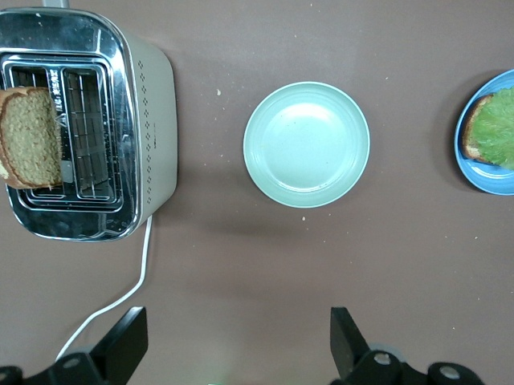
Query: Which half of the photo would a careless crop have to discard to lose the toaster, right or left?
Result: left
Query: To slide the toaster away from the centre of the photo, which side of it should I push, right or left?
Result: right
